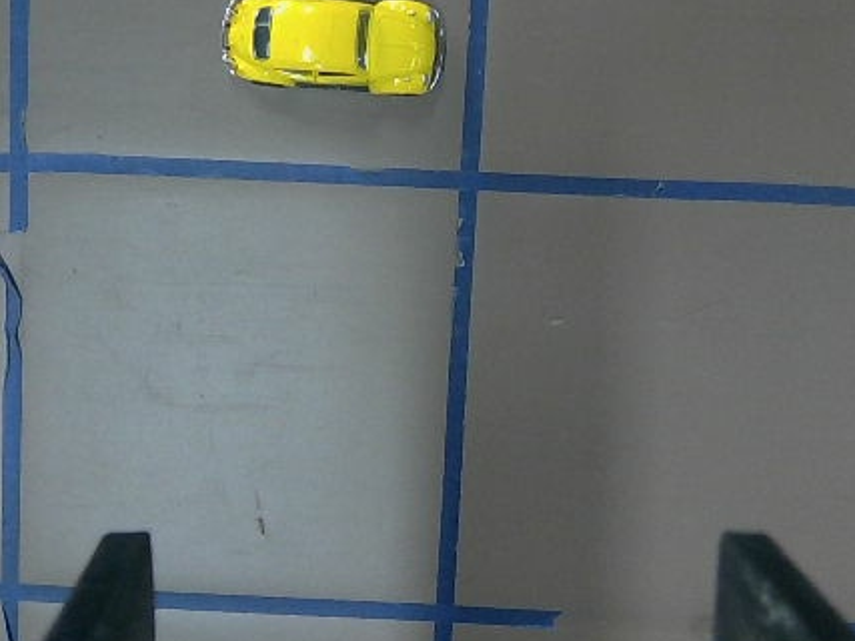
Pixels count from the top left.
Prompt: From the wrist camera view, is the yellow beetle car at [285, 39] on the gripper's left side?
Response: yes

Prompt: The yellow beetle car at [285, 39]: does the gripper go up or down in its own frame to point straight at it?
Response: up

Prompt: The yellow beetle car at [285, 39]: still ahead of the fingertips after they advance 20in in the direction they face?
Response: no

